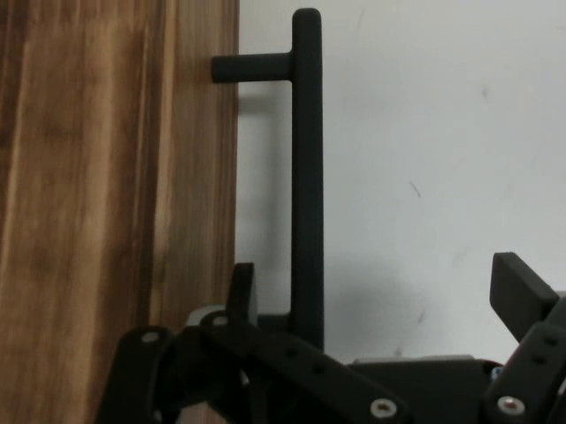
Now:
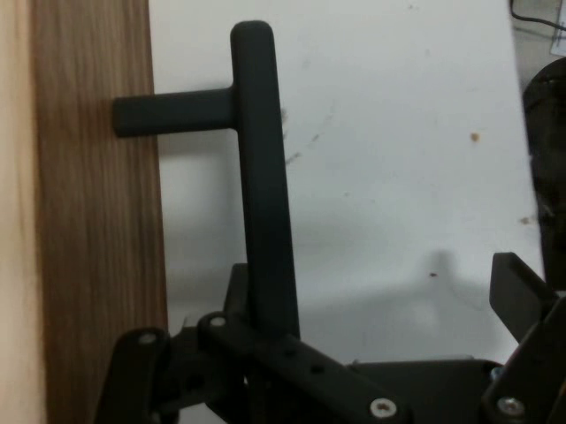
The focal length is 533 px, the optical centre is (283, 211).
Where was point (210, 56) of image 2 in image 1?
[538, 29]
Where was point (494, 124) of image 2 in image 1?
out of view
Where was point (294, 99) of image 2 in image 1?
out of view
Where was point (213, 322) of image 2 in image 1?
on the gripper
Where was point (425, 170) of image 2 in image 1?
out of view
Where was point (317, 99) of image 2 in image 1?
out of view
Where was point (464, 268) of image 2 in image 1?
out of view
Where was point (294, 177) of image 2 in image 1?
out of view
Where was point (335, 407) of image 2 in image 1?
on the gripper
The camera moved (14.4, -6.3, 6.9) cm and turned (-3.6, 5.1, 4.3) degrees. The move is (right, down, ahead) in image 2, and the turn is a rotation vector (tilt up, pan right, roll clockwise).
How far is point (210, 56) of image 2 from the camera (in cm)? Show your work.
Same point in image 1: (538, 29)
Lens distortion: small
With the camera's turn undone = (538, 29) rotated by (3.6, -5.1, -4.3) degrees = (472, -19)
Disparity in x = 472 - 210 = 262 px
Pixels from centre = 472 - 283 = 189 px
Depth = (focal length · move right - pixels from centre · move ahead) / disparity = (533 · 14.4 - 189 · 6.9) / 262 = (7675.2 - 1304.1) / 262 = 6371.1 / 262 = 24.3 cm
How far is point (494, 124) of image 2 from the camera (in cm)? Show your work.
Same point in image 1: out of view, so can't triangulate
Estimated depth ≈ 23.6 cm
